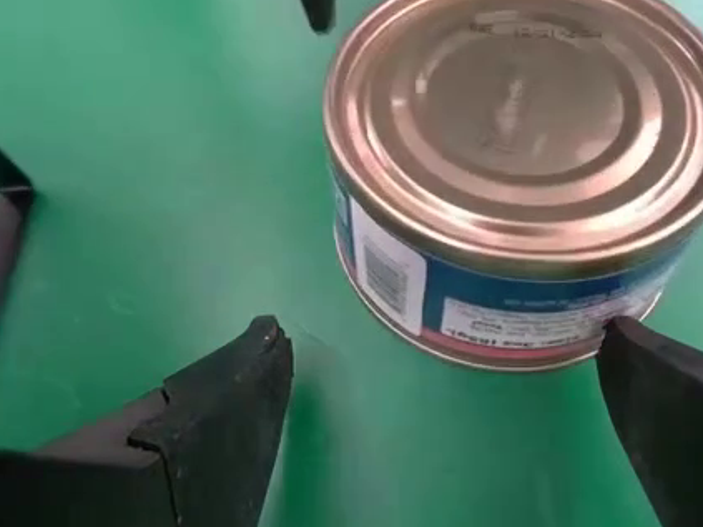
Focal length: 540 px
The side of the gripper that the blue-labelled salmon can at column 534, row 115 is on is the right.
